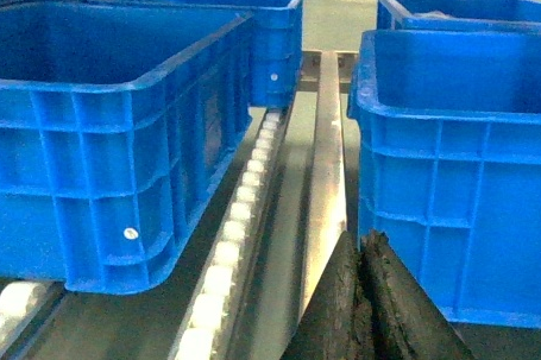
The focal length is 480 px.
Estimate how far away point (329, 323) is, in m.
0.074
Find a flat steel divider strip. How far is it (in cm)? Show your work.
Location: (325, 191)
Endpoints: (311, 184), (345, 187)
Apparent span = √((345 − 311)² + (187 − 184)²) = 34 px
Actual span ≈ 3.8 cm
Depth = focal length × actual span ÷ apparent span = 480 × 3.8 ÷ 34 = 53.6 cm
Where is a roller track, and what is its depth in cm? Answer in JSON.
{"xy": [234, 239], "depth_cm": 45.4}
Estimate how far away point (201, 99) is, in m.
0.444
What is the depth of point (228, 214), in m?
0.503
